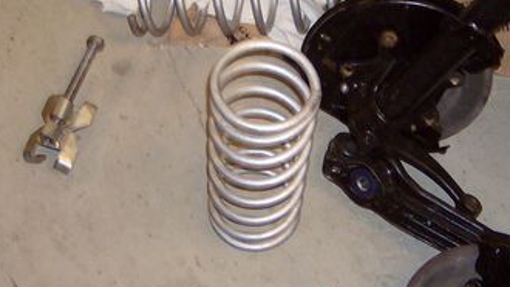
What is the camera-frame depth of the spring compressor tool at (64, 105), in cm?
167.9
